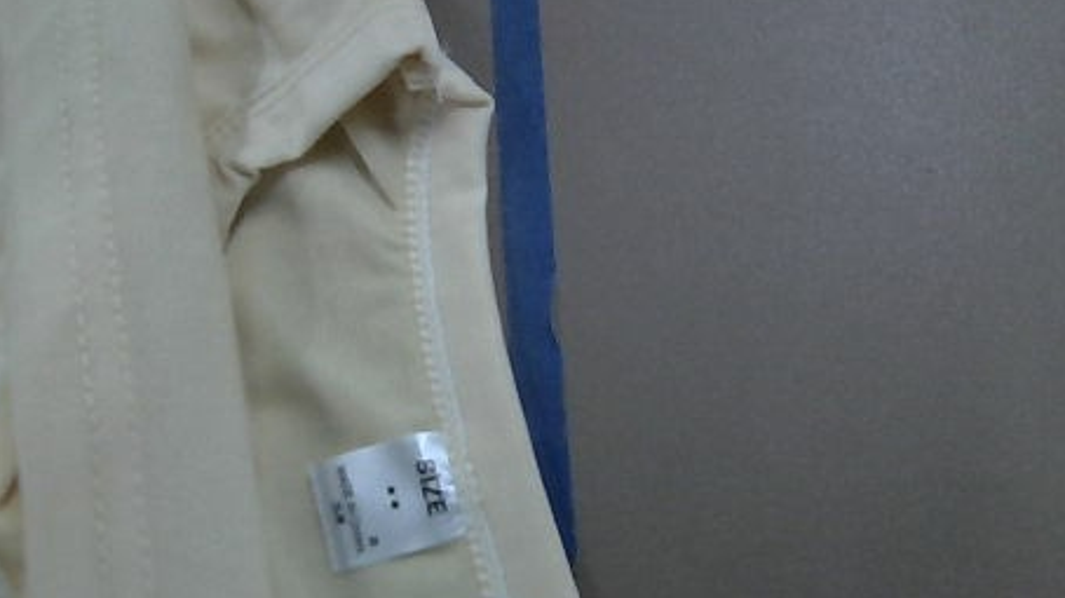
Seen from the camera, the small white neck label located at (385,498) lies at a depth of 19.6 cm.
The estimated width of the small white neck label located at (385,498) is 2.6 cm.
